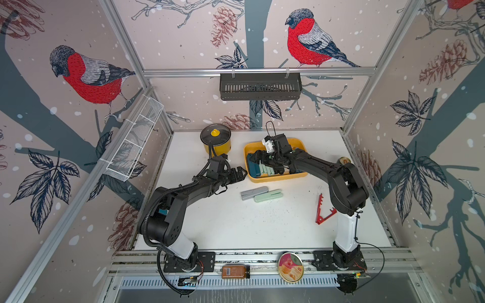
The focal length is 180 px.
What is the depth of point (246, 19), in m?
0.805
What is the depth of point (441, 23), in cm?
61.3
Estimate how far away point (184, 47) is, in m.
0.876
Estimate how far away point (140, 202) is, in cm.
95.3
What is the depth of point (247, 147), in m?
1.063
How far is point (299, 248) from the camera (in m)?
0.780
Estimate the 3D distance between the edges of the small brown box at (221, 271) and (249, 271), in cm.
10.6
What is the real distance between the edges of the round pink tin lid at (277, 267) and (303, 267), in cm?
9.7
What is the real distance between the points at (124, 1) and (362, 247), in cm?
130.4
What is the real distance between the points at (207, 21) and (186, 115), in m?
0.559
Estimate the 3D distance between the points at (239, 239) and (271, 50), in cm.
89.7
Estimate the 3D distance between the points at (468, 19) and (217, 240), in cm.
112.9
